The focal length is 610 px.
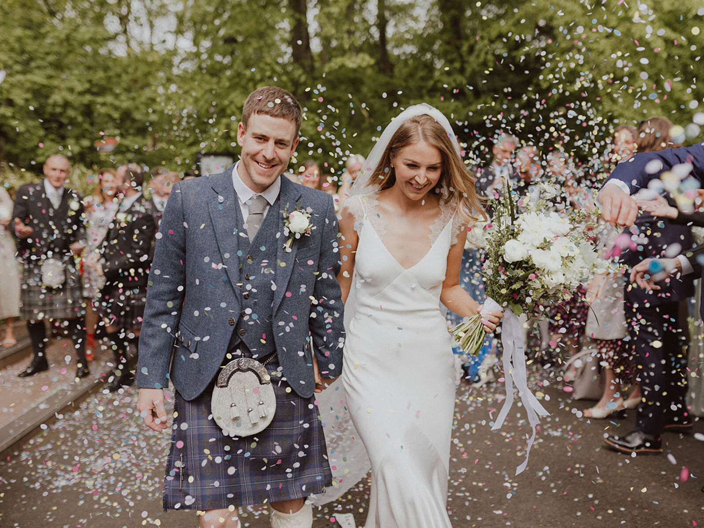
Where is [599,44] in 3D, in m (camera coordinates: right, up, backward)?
(3.75, 3.33, -9.15)

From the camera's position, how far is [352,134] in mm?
12977

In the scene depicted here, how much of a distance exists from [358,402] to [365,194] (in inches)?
48.9

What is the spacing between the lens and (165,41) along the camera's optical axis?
1457 cm

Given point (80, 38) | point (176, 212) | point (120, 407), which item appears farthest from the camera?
point (80, 38)

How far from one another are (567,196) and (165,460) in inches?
168

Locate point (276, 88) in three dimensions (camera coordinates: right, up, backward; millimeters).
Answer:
(-366, 854, -2949)

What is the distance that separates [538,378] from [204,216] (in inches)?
226

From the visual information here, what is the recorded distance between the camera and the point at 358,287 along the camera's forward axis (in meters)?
3.46

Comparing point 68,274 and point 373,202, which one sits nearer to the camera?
point 373,202

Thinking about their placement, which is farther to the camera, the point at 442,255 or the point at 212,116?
the point at 212,116

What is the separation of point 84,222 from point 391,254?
553 centimetres

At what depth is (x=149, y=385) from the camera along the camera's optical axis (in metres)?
2.74

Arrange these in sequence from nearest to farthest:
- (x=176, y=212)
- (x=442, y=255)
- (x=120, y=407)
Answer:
(x=176, y=212) < (x=442, y=255) < (x=120, y=407)

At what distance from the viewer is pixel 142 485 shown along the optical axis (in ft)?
15.4

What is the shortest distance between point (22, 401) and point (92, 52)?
9.53m

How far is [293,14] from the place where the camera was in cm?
1343

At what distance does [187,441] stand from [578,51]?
993 cm

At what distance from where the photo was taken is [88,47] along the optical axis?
13.4 metres

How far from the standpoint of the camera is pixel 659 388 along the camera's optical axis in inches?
201

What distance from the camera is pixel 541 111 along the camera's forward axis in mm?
13173

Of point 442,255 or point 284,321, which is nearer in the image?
point 284,321

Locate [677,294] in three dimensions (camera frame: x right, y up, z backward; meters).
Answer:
(2.73, -0.25, -5.05)
